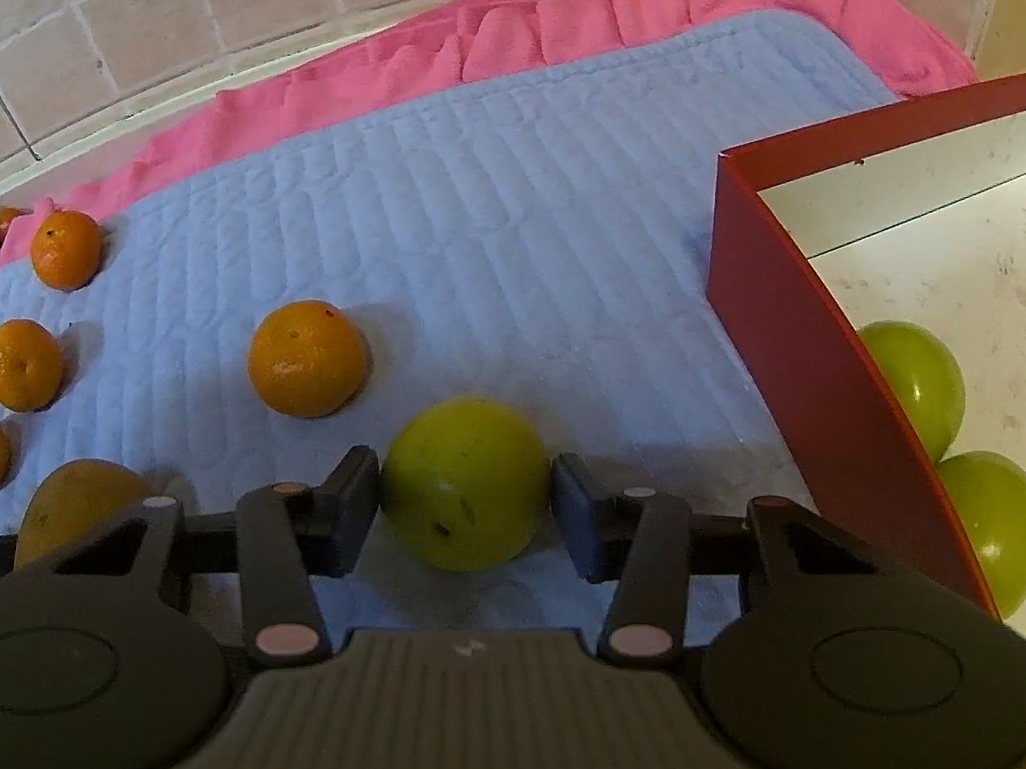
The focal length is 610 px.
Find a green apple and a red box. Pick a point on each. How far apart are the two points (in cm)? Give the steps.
Green apple: at (465, 482), depth ≈ 12.7 cm
Red box: at (788, 296), depth ≈ 14.9 cm
Gap across the image ≈ 9.7 cm
Depth gap = 14.9 - 12.7 = 2.2 cm
Straight-line distance = √(gap across the image² + depth gap²) = √(9.7² + 2.2²) = 9.9 cm
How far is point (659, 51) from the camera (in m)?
0.303
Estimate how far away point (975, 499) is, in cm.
10.9
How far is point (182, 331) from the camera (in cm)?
23.6
